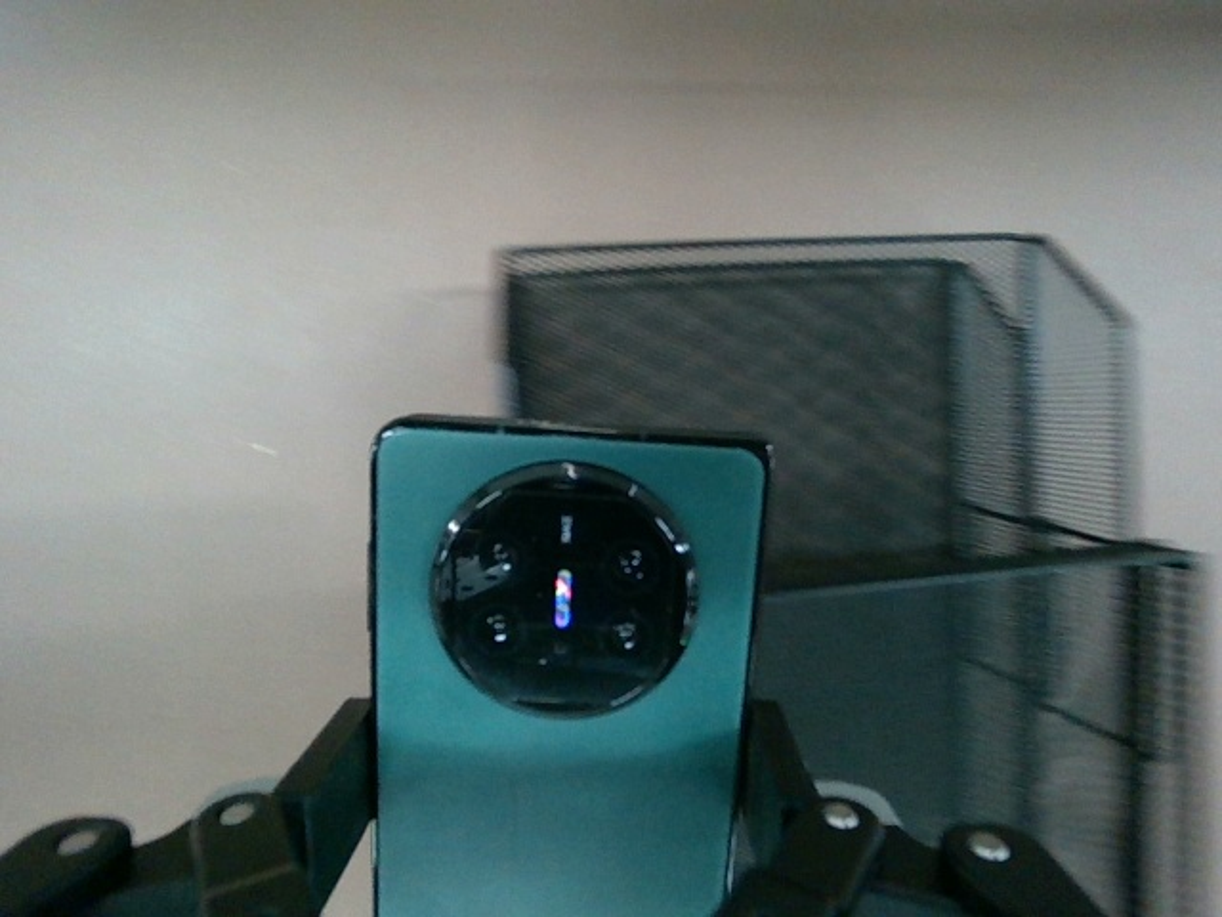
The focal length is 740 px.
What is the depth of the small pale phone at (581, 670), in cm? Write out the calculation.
Real size ≈ 6.7 cm
Edges: (372, 665), (746, 674)
Size in the image = √((746 − 372)² + (674 − 665)²) = 374 px
Distance = focal length × real size / size in the image = 740 × 6.7 / 374 = 13.3 cm
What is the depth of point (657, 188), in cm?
38.1
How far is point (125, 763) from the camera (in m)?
0.37
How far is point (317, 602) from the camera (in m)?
0.38
